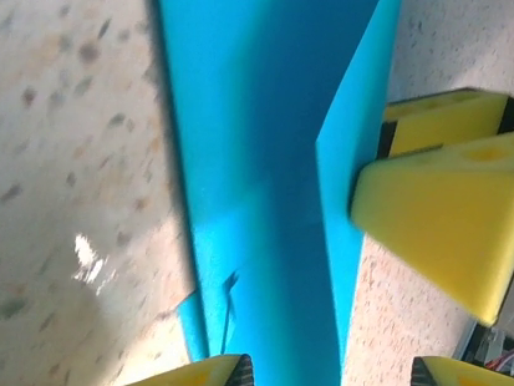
Where's the paper near (263,90) relative to the claw, left or right? It may not be in the frame, in which case answer 'absent'.
Answer: left
